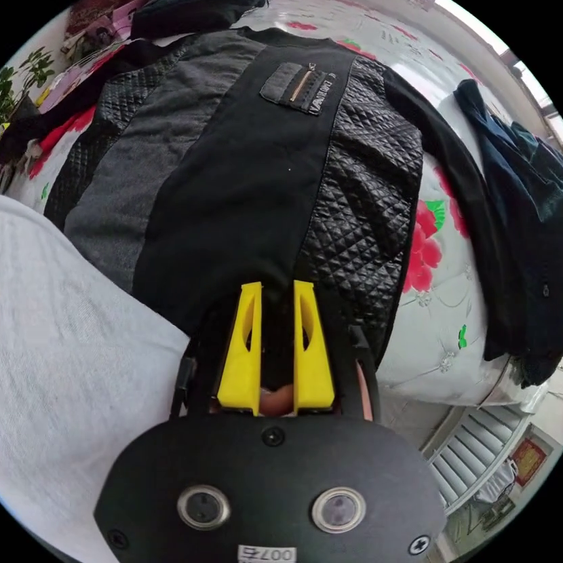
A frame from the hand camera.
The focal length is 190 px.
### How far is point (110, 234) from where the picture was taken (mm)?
Maybe 160 mm.

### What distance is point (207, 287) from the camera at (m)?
0.185 m.

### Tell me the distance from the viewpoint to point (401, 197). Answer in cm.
It's roughly 20.1 cm from the lens.

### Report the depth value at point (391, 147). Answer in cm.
18.9 cm or so.

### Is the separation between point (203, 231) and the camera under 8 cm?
no

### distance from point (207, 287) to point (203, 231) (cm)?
I'd say 5.7 cm.

